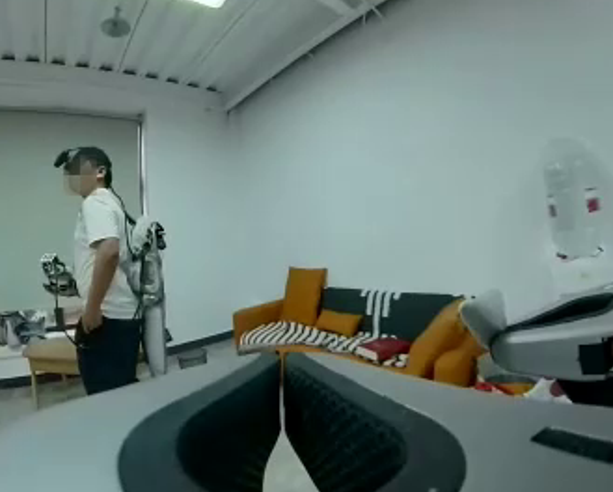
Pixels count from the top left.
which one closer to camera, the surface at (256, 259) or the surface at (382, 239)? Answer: surface at (382, 239)
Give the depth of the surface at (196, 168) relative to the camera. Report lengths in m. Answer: 3.11
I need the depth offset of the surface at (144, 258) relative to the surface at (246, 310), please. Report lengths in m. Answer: -1.17
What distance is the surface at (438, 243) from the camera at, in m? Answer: 1.82
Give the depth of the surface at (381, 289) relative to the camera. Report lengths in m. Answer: 2.15
